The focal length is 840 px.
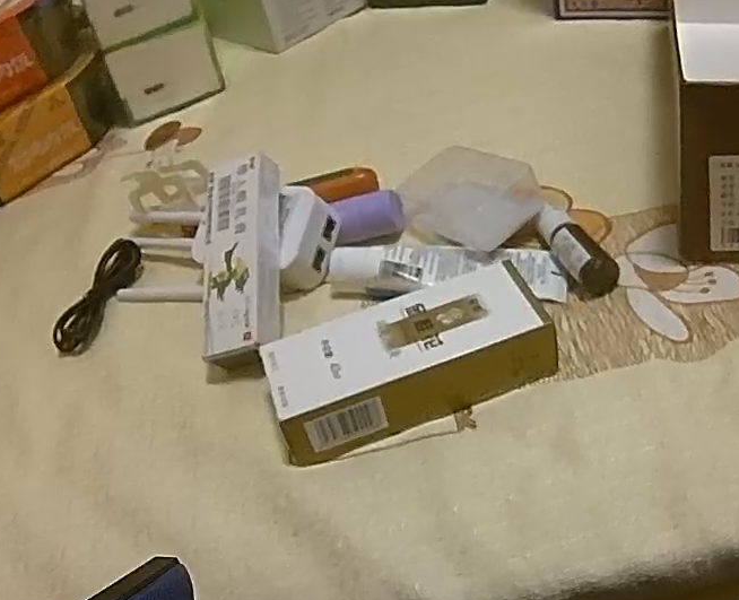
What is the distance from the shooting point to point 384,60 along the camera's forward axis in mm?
755

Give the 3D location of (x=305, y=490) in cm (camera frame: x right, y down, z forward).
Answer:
(-3.3, 9.4, 41.4)

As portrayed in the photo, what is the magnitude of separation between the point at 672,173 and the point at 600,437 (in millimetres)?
232

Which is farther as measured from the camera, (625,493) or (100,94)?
(100,94)

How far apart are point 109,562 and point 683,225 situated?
364 mm

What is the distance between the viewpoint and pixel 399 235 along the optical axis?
55.5cm

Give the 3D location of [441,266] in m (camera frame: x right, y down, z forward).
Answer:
(0.042, -0.020, 0.502)

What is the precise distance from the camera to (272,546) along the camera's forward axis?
0.395 meters

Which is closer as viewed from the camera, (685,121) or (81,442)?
(685,121)

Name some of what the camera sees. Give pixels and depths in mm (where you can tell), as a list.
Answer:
- purple bottle [373,216]: 540 mm
- coiled black cable [96,295]
- dark vial [582,258]: 462 mm
- clear plastic case [478,199]
- white tube [410,267]: 501 mm

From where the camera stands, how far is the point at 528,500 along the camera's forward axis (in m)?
0.381

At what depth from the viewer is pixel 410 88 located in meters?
0.704

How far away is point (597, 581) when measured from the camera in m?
0.348

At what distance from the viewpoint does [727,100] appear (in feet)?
1.289

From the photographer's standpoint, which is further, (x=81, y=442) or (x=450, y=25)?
(x=450, y=25)

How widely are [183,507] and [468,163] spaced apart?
27.5 centimetres

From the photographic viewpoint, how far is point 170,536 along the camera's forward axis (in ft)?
1.358

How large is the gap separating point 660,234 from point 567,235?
2.60 inches
